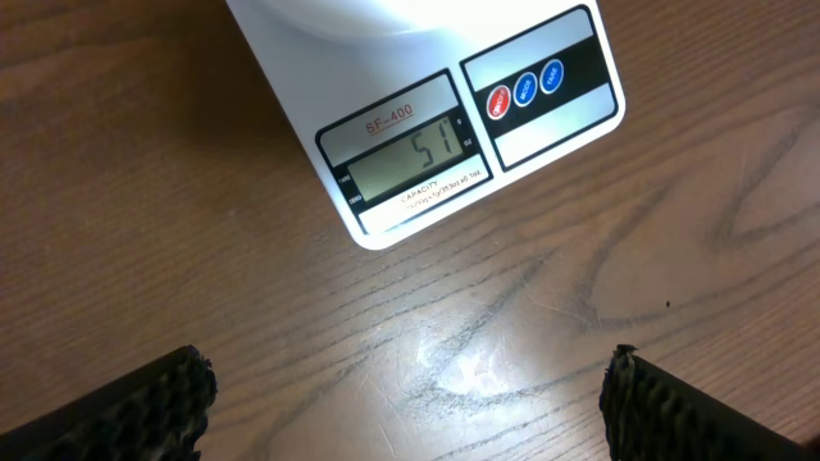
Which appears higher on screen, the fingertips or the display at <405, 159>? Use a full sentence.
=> In the shot, the display at <405, 159> appears higher than the fingertips.
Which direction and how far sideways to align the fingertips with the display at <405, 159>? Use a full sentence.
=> I need to move sideways to line up with the display at <405, 159>, and the move is 0.3 cm to the left.
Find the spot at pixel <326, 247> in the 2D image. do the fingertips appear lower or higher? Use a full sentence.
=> The fingertips are lower in the 2D image.
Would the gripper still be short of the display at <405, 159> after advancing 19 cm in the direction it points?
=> No
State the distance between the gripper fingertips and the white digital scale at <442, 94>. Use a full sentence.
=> Measured at the fingertips, my distance to the white digital scale at <442, 94> is 13.3 cm.
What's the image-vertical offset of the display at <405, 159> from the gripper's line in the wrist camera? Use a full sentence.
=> The gripper's vertical error to the display at <405, 159>, expressed in its own frame, is 1.8 cm up.
